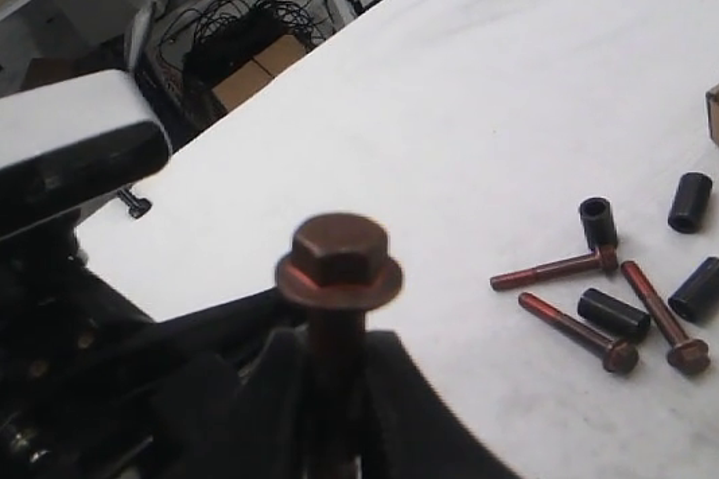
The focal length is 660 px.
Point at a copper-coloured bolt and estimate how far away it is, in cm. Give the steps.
Location: (620, 354)
Opposite edges: (530, 313), (635, 365)
Apparent size = √((635 − 530)² + (365 − 313)²) = 117 px
Actual size ≈ 6.4 cm
Depth = focal length × actual size ÷ apparent size = 660 × 6.4 ÷ 117 = 36.1 cm
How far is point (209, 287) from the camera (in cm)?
52.9
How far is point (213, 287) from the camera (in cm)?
52.7
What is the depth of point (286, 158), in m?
0.606
